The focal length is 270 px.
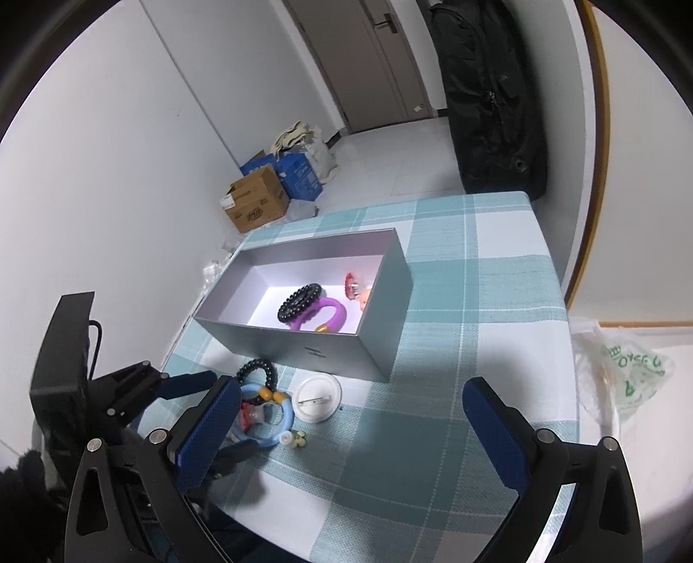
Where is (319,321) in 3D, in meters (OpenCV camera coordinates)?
(-0.032, 0.020, 0.248)

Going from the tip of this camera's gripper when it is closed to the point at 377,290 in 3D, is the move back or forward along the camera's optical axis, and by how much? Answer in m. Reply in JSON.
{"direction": "forward", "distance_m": 0.035}

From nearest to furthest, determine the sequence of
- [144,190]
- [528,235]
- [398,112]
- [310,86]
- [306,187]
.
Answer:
[528,235] < [144,190] < [306,187] < [310,86] < [398,112]

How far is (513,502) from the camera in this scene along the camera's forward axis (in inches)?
3.91

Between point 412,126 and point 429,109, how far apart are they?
0.867 feet

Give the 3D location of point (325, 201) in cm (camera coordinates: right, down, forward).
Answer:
(-15.1, -54.4, 139.3)

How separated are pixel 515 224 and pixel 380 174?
1.33 m

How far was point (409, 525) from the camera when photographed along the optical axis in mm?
113

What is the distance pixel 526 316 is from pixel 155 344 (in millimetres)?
1199

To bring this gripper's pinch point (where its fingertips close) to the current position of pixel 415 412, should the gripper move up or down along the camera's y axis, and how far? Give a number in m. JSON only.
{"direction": "down", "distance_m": 0.038}

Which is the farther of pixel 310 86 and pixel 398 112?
pixel 398 112

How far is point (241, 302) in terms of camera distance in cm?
28.1

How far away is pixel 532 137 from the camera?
11.40 inches

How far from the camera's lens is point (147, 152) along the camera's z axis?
2.455 ft

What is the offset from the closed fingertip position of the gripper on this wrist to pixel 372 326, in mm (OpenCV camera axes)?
(10, -21, 29)

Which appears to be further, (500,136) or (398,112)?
(398,112)

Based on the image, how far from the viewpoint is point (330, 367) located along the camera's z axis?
19.3 cm

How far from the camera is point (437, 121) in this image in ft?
5.92

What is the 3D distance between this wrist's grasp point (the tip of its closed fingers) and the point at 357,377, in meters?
0.07

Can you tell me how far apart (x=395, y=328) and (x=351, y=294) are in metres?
0.07

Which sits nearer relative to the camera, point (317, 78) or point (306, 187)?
point (306, 187)

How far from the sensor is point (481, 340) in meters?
0.18

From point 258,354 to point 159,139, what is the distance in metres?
1.22

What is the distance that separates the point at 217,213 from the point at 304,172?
518mm

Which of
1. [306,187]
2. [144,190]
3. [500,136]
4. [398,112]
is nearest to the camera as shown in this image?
[500,136]

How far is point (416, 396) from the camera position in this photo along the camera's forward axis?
17.0cm

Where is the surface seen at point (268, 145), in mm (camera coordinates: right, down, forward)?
(-538, -982, 1432)
